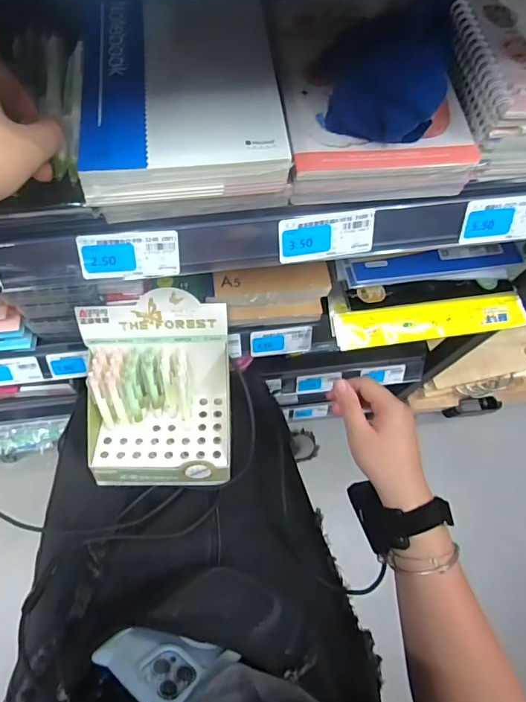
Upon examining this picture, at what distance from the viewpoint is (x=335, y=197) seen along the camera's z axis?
36.2cm

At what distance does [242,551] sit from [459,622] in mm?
209

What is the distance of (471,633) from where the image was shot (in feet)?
1.340

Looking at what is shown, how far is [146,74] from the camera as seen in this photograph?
0.322 meters

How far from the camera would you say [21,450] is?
2.909 ft

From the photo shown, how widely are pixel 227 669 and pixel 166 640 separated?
0.059 meters

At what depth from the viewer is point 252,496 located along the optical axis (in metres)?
0.526

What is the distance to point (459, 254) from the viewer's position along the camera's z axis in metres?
0.570

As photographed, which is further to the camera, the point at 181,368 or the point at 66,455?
the point at 66,455

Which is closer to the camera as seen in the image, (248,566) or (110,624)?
(110,624)

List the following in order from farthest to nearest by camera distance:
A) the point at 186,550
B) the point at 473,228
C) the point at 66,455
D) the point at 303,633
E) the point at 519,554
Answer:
the point at 519,554
the point at 66,455
the point at 186,550
the point at 303,633
the point at 473,228

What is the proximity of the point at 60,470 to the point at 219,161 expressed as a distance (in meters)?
0.445

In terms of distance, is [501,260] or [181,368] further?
[501,260]

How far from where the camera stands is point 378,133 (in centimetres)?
32.6

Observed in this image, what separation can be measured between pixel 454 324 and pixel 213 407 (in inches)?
12.13

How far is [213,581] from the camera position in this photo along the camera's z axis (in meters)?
0.461

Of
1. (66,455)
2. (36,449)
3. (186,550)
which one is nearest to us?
(186,550)

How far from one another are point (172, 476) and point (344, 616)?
235 millimetres

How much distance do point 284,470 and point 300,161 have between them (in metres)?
0.344

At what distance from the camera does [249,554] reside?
493 millimetres

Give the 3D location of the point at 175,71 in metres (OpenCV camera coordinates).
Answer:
(-0.068, -0.210, 0.324)

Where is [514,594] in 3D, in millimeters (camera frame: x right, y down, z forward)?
(636, 623, 1254)

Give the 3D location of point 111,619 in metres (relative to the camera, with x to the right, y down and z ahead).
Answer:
(-0.153, 0.264, 0.441)
